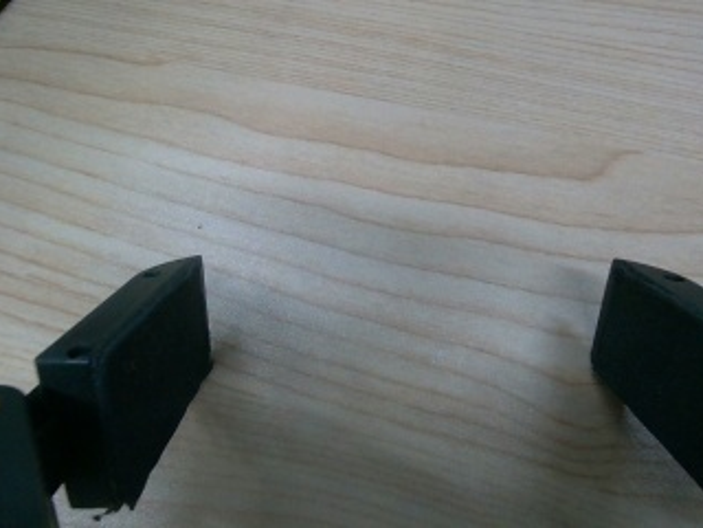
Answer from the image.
At what distance from the camera does the spot at (614,25) appear? -> around 0.149 m
From where this photo was taken, how far away is the spot at (146,276)? -> around 0.077 m
At what distance from the camera does the spot at (528,381) appear? -> around 0.098 m
Ranking the spot at (563,320) and the spot at (433,117) by distance from the camera, which comes out farther? -> the spot at (433,117)
